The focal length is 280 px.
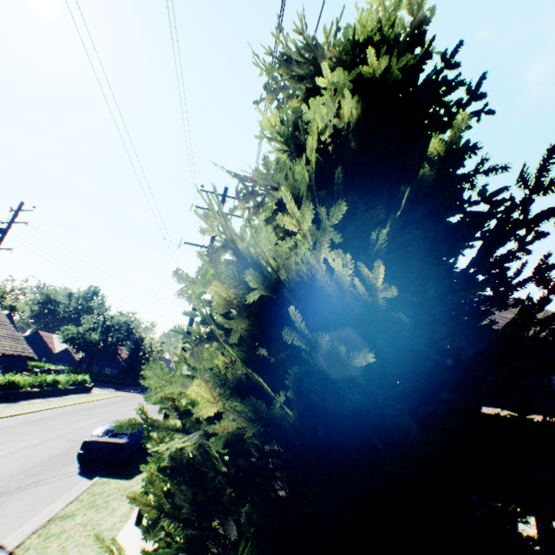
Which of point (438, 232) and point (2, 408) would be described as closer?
point (438, 232)

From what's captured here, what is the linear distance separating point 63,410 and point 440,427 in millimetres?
29193

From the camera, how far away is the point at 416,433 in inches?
62.4

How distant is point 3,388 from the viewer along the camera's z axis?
22.1m

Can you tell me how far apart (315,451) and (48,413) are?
89.6 feet

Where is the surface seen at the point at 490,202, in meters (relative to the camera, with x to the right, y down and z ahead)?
(1.71, -0.60, 2.23)

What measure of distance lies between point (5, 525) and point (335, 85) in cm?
1205

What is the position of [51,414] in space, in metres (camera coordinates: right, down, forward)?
(-16.38, 9.97, 20.12)

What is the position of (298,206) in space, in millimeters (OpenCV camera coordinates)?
(174, -578, 2270)

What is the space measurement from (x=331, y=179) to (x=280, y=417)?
7.69ft

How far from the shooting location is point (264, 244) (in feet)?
5.98

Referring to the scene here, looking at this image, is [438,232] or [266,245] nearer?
[266,245]

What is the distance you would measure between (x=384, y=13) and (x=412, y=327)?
3.34 m

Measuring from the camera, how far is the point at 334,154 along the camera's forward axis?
279 centimetres

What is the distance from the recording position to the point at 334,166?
8.53 feet

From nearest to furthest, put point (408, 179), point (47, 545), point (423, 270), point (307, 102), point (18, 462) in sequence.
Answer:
point (423, 270) < point (408, 179) < point (307, 102) < point (47, 545) < point (18, 462)

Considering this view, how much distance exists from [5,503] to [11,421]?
11936mm

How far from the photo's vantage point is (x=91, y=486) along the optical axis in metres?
9.84

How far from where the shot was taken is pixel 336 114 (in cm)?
250

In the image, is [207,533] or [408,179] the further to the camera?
[408,179]

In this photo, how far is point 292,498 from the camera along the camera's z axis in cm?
182

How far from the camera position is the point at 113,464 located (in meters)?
11.4

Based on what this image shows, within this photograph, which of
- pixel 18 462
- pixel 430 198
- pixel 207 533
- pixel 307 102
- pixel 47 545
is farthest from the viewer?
pixel 18 462
